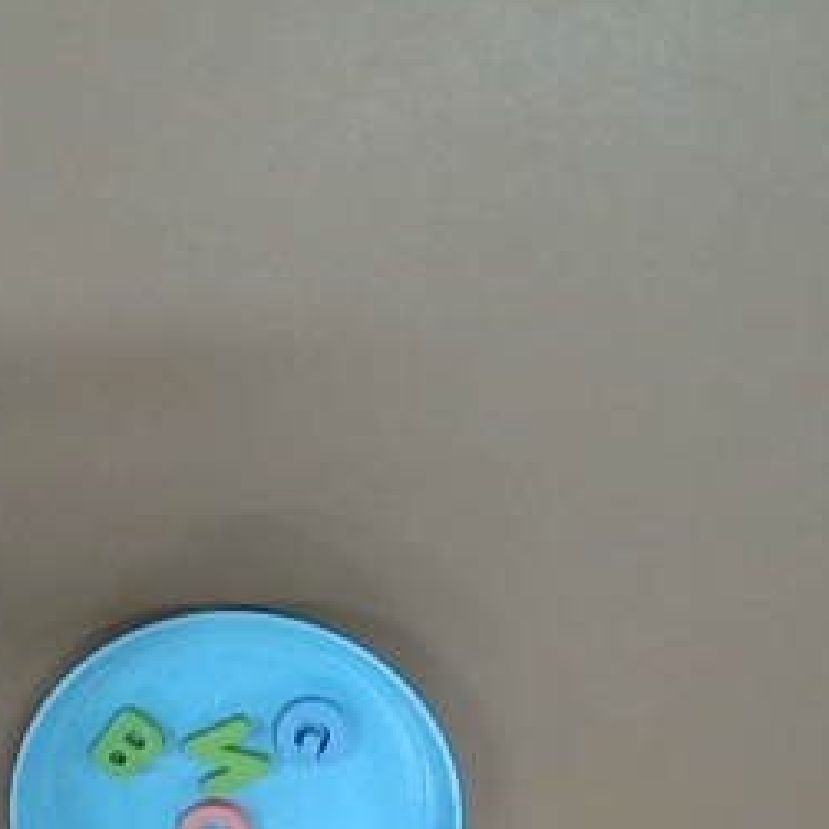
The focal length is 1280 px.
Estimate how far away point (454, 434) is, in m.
0.537
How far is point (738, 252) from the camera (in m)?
0.517
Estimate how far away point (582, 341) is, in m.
0.527
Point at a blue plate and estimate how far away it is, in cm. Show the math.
Position in the image: (236, 787)
Opposite edges: (11, 814), (460, 814)
Apparent span = 460 - 11 = 449 px
Actual span ≈ 19.7 cm
Depth = focal length × actual span / apparent span = 1280 × 19.7 / 449 = 56.2 cm
